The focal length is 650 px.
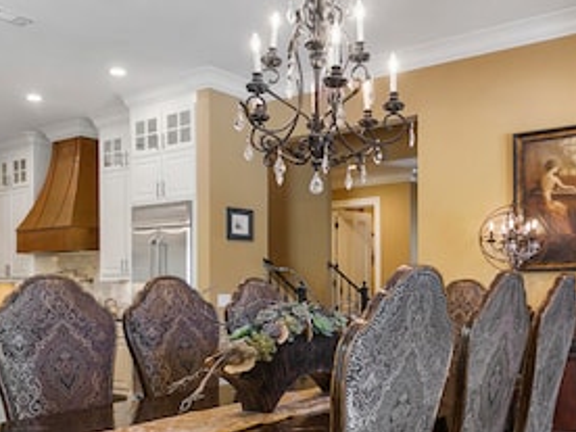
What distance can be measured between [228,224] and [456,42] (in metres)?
2.46

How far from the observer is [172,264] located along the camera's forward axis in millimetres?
6048

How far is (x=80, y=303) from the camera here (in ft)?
8.52

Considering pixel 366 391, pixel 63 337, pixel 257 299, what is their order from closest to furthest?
pixel 366 391 < pixel 63 337 < pixel 257 299

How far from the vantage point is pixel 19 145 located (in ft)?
27.8

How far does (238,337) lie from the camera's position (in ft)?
6.75

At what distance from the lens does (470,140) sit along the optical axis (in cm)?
502

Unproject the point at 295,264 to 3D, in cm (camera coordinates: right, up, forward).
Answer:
(10, -53, 696)

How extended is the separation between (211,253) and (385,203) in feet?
15.5

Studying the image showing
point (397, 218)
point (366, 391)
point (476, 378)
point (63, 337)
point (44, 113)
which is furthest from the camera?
point (397, 218)

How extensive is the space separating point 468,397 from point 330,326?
1.68 ft

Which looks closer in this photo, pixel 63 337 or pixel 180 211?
pixel 63 337

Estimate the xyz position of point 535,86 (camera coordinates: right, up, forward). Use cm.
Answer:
(182, 94, 472)

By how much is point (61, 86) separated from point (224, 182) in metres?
1.86

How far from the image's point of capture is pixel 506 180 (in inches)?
189

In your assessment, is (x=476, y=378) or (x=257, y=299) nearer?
(x=476, y=378)

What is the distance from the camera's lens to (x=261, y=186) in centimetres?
629

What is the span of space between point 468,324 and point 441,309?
1.07 ft

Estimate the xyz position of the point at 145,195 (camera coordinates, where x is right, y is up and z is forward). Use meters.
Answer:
(-1.34, 0.17, 6.38)

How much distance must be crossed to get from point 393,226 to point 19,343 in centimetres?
788

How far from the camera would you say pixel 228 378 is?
2.13 meters

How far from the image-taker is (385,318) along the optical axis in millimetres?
1390

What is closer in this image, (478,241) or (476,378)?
(476,378)
